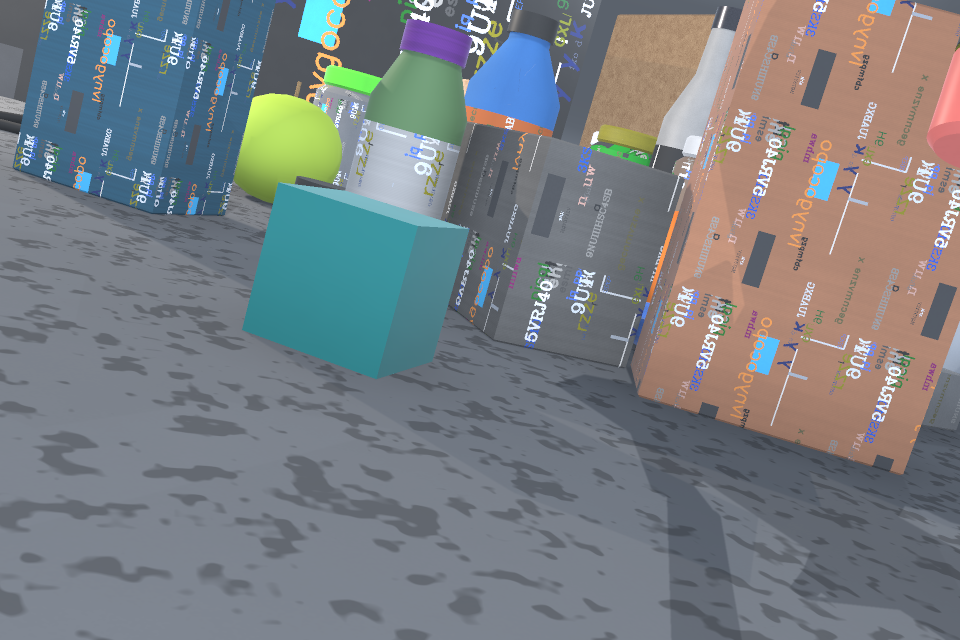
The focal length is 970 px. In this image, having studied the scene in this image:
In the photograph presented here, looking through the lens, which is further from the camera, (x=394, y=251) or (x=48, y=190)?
(x=48, y=190)

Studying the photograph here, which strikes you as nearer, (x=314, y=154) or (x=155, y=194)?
(x=155, y=194)

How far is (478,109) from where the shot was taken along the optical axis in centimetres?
58.2

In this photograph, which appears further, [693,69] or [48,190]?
[693,69]

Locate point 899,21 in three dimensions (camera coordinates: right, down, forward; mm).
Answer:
(139, -99, 322)

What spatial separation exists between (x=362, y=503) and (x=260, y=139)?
462 millimetres

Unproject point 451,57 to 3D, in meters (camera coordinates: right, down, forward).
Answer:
(-0.012, -0.113, 0.418)

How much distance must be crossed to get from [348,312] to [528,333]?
123mm

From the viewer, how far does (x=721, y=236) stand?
337 millimetres

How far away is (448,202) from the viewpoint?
1.496 feet

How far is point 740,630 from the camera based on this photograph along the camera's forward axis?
0.556ft

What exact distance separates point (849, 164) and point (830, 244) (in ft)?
0.090

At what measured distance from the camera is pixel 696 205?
34.2 centimetres

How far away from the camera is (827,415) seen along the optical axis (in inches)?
13.44

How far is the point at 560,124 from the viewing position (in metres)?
1.194

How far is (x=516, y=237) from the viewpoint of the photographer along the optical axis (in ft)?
1.226

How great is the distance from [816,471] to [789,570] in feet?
0.363
